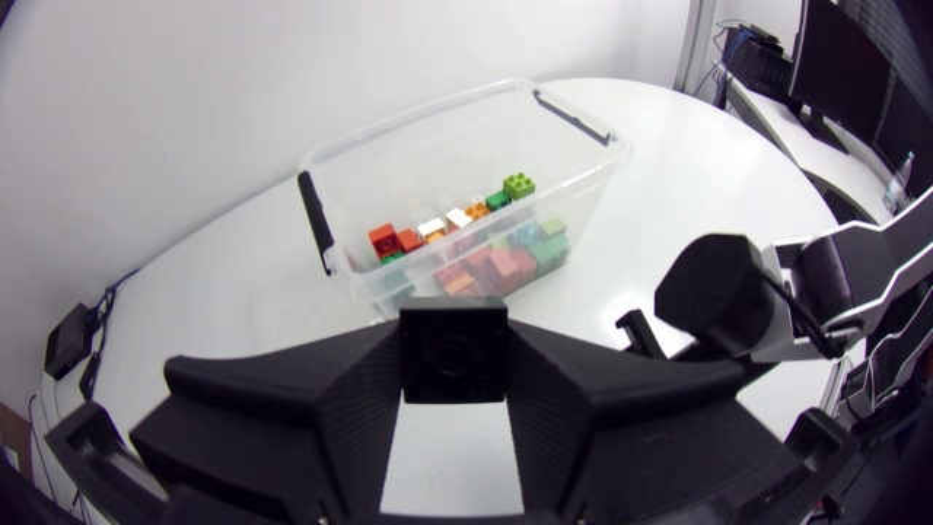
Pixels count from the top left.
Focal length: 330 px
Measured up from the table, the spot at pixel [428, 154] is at 4.8 inches.
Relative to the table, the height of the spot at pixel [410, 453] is 0.0 inches.
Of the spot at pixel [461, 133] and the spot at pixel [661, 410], the spot at pixel [661, 410] is higher.
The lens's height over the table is 13.4 inches.
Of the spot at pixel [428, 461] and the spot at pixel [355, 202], the spot at pixel [428, 461] is lower.
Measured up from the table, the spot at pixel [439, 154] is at 4.6 inches.
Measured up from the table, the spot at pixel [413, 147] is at 5.4 inches.
